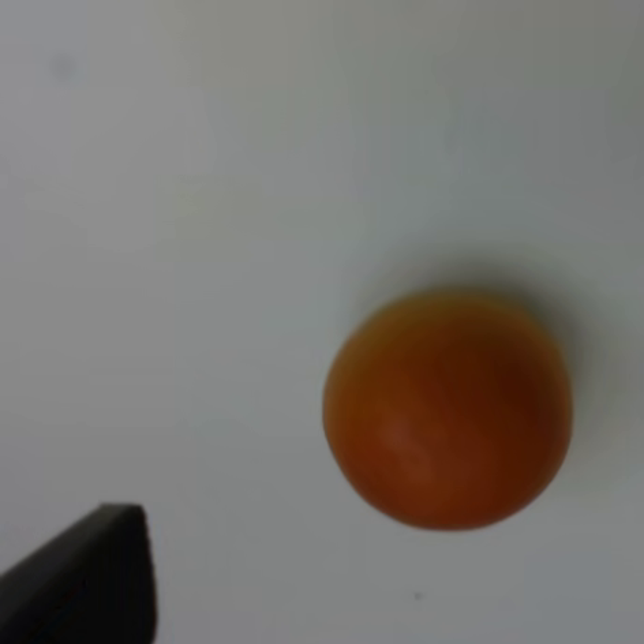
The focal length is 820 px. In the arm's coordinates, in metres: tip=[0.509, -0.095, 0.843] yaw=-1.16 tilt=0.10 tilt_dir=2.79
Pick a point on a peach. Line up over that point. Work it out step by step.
Peach: at (446, 408)
Going straight down, the gripper lands at: (479, 243)
Error right in the image ≈ -0.007 m
Error up in the image ≈ -0.018 m
Image right, in the arm's axes = (cos(yaw), sin(yaw)) = (cos(-1.16), sin(-1.16)) = (0.399, -0.917)
Image up, in the arm's axes = (-sin(yaw), cos(yaw)) = (0.917, 0.399)
Move = error right × image right + error up × image up = -0.007 × (0.399, -0.917) + (-0.018) × (0.917, 0.399) = (-0.019, -0.001) m
Goal = tip + move = (0.509, -0.095) + (-0.019, -0.001) = (0.490, -0.096) m
Length of the move = √((-0.019)² + (-0.001)²) = 0.019 m
Lined up before moving (within 0.02 m)? 0.019 < 0.02, so yes
